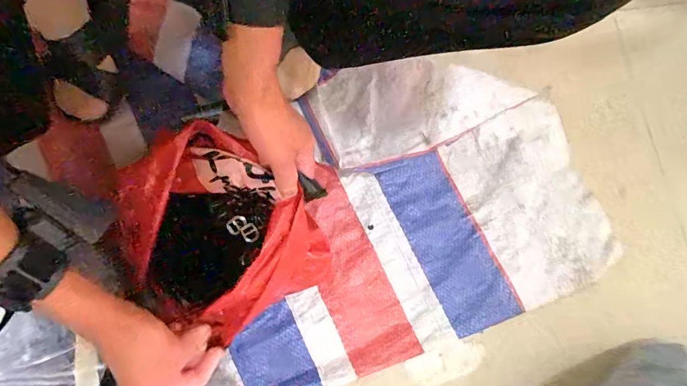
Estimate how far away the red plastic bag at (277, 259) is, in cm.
41.8
